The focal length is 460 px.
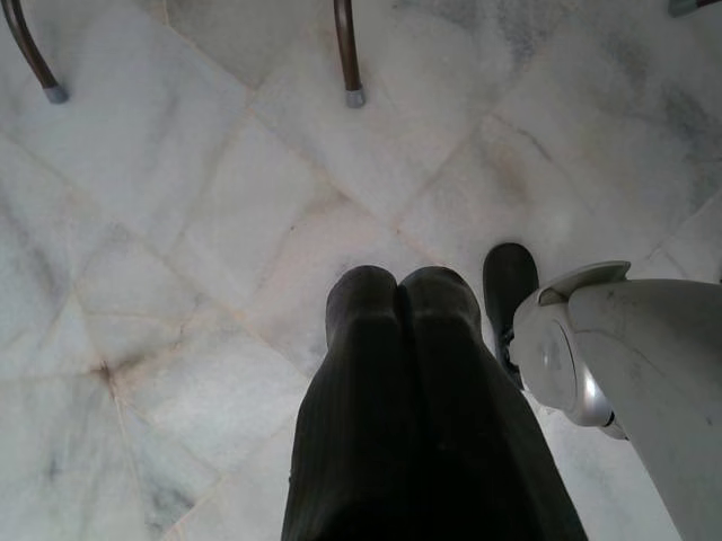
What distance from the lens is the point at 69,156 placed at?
2.278ft

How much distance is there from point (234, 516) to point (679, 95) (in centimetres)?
86.0

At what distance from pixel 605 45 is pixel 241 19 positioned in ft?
1.596

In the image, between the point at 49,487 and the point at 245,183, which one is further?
the point at 49,487

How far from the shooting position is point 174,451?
71.5 cm

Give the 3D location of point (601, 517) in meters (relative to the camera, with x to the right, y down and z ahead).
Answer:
(0.329, 0.345, 0.636)

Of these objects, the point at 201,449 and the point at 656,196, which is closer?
the point at 656,196

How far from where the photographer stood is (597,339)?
231 millimetres

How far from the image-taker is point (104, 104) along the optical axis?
0.681 m

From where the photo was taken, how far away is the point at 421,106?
2.026 ft

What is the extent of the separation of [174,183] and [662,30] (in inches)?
26.82

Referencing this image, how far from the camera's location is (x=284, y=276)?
661 millimetres

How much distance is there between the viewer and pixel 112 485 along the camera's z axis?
742 mm

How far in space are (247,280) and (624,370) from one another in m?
0.547

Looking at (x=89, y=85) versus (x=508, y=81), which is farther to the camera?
(x=89, y=85)

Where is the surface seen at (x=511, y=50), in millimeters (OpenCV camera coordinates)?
(192, -286, 599)

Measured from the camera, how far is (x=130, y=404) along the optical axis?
72.0 cm

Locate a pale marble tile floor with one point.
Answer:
[169,281]
